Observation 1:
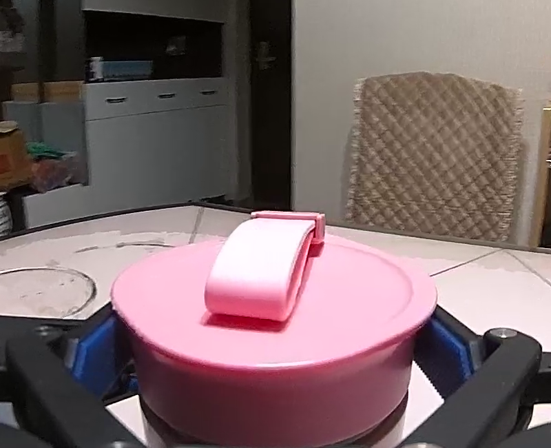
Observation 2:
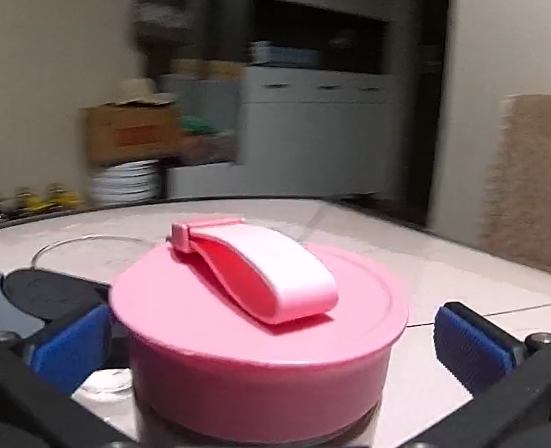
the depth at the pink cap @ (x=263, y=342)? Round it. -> 0.1 metres
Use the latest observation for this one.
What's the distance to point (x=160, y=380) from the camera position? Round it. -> 0.1 metres
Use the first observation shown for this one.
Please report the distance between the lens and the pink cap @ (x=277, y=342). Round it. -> 0.1 metres
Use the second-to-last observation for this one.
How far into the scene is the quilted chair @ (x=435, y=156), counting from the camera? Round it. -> 1.2 metres
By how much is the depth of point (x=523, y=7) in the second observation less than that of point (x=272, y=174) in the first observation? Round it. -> 2.1 metres
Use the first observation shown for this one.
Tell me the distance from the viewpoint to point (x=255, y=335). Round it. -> 0.1 metres
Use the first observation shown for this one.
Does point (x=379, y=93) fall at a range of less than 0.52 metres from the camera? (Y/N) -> N
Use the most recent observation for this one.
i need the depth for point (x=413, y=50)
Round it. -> 3.1 metres
